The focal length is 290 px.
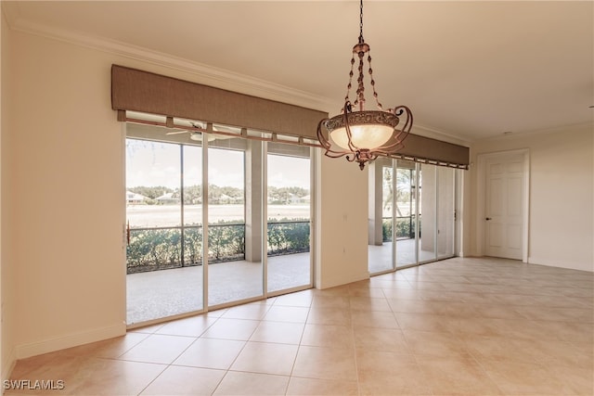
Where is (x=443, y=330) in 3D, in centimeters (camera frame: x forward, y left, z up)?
(298, -148, -134)

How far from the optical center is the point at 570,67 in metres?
3.11

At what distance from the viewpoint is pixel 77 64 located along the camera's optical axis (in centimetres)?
261

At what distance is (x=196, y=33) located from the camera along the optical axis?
8.36 ft

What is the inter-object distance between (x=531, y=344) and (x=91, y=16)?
468cm

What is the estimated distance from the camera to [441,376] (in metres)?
2.21

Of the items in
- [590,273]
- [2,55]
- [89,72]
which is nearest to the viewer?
[2,55]

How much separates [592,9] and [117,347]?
4.65m

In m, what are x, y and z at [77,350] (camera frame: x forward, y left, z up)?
(2.55, 1.90, -1.31)

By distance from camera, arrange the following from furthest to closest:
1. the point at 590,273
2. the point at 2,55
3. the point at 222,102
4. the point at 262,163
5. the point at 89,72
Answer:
the point at 590,273 > the point at 262,163 > the point at 222,102 > the point at 89,72 > the point at 2,55

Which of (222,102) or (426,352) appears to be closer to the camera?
(426,352)

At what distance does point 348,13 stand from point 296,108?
1.75 m

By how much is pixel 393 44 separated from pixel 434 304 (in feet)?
10.0

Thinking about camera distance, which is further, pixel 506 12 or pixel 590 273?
pixel 590 273

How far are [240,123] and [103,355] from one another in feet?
8.42

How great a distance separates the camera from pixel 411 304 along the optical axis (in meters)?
3.70

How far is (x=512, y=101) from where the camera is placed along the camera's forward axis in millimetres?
4215

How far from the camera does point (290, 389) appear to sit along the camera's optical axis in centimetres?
205

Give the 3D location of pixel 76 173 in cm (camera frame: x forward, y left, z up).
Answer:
(261, 195, 21)

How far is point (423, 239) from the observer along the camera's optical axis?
659 centimetres

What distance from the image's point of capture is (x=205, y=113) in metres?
3.18

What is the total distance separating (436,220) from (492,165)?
1804 millimetres
